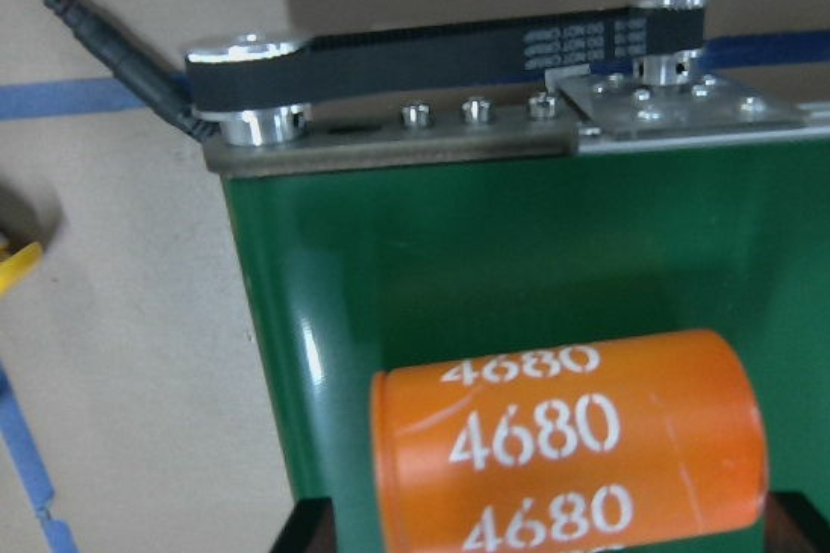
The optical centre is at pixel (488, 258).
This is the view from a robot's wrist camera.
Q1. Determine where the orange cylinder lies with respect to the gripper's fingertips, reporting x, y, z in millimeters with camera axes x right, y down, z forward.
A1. 5, -17, -12

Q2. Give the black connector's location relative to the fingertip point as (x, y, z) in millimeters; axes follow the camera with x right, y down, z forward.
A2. -120, -119, 36

